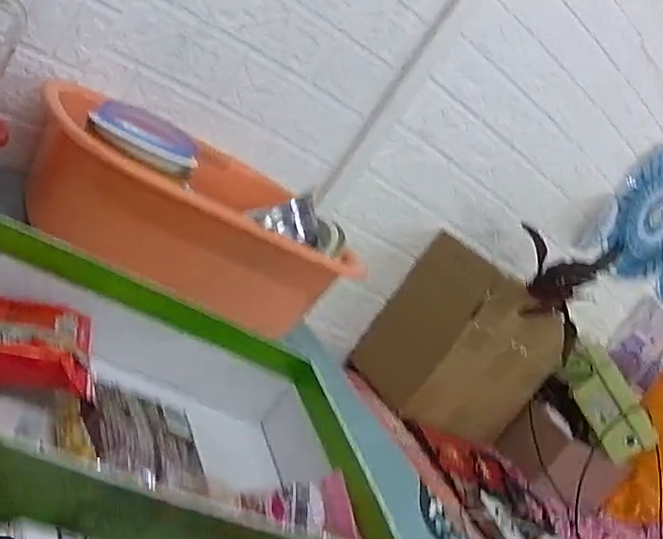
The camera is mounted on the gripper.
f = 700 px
Q1. distance from the spot at (628, 74) to the green-edged box at (317, 400)? Give it in millimetres. Just the number.
A1. 846

Q2. Which has more distance from the camera: the green-edged box at (317, 400) or the spot at (658, 489)?
A2. spot at (658, 489)

Q3. Depth reading at the spot at (514, 201)? Give it in millimetres. Just the number.
A3. 1046

